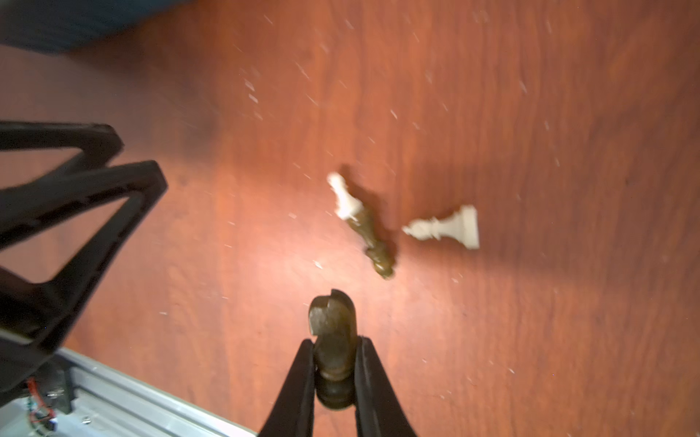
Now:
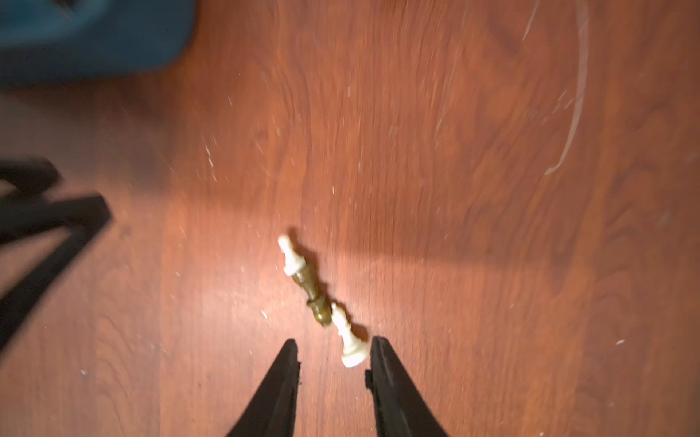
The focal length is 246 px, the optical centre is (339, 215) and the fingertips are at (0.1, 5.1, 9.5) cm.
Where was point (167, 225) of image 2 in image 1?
[218, 172]
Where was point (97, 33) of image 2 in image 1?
out of view
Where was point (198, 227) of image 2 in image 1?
[247, 173]
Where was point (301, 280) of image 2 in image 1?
[357, 224]
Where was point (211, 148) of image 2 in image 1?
[253, 81]
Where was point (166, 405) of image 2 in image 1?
[231, 348]
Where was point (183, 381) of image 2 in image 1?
[244, 328]
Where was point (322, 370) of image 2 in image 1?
[383, 327]
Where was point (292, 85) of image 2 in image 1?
out of view
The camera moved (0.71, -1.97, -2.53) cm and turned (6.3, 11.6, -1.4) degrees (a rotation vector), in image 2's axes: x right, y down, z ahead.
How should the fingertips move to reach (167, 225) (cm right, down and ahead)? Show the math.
Same point in image 1: (218, 172)
Lens distortion: small, but non-square pixels can throw off triangulation
Estimated depth ≈ 18.5 cm
Right of the camera = (x - centre x) · depth / focal length = (167 - 339) · 18.5 / 246 = -12.9 cm
Down from the camera = (y - centre y) · depth / focal length = (225 - 215) · 18.5 / 246 = 0.8 cm
Offset = (right, down, depth) - fingertips = (-12.9, 0.8, 18.5) - (0.1, 5.1, 9.5) = (-13.0, -4.3, 9.0) cm
Between the fingers? no
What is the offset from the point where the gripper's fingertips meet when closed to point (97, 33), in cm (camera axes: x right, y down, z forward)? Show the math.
Same point in image 1: out of view, so can't triangulate
Estimated depth ≈ 13.0 cm
Right of the camera ≈ -12.8 cm
Down from the camera ≈ -9.0 cm
Offset = (right, down, depth) - fingertips = (-12.8, -9.0, 13.0) - (0.1, 5.1, 9.5) = (-12.9, -14.1, 3.5) cm
Between the fingers? no
